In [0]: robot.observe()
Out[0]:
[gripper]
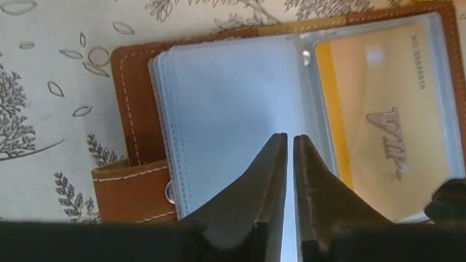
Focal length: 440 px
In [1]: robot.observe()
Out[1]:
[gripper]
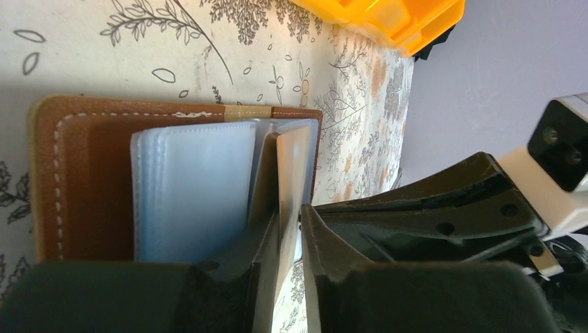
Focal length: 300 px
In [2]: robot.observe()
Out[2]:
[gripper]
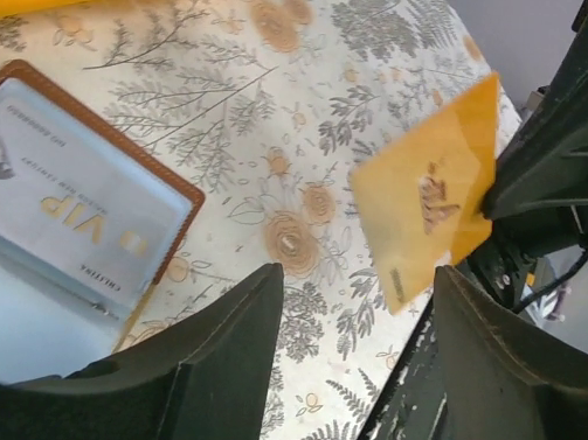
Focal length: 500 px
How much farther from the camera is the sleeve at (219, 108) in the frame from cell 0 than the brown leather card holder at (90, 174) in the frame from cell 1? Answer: 3.7 in
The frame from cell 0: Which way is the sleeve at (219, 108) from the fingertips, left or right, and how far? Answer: left 1.0 in
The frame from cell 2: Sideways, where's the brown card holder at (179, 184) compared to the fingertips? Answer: left 3.7 in
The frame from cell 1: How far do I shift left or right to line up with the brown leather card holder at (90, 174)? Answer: left 1.8 in
